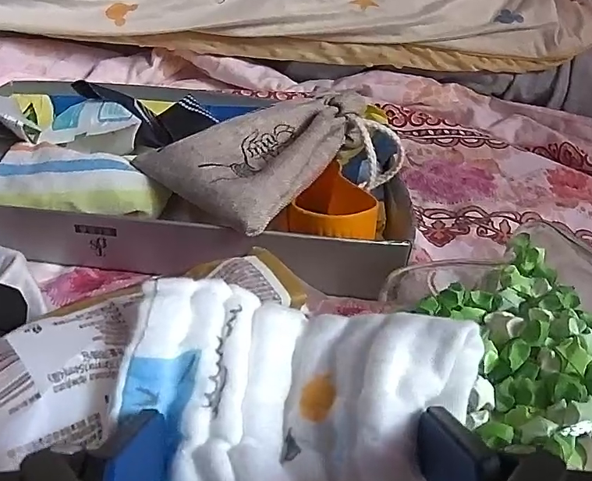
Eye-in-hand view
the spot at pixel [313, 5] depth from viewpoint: 23.3 in.
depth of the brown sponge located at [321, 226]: No brown sponge visible.
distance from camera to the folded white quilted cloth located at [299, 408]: 5.6 in.
